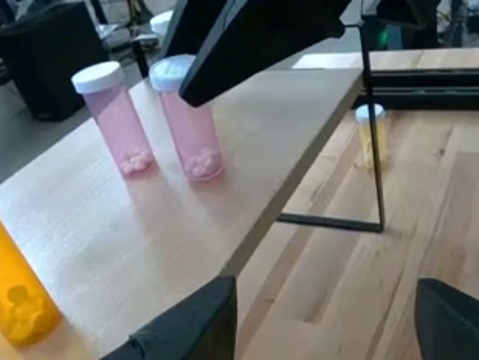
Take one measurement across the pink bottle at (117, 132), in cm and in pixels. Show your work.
Actual size: about 6.4 cm
Endpoints: (93, 65), (133, 174)
Size in the image = sqrt((133 - 93)^2 + (174 - 65)^2) = 116 px
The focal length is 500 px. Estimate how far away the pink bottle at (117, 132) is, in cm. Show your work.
Depth = focal length * actual size / size in the image = 500 * 6.4 / 116 = 27.6 cm
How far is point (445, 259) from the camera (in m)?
0.396
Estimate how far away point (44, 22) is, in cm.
277.8
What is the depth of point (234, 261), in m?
0.222
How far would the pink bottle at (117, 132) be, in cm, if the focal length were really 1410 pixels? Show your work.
Depth = focal length * actual size / size in the image = 1410 * 6.4 / 116 = 77.8 cm
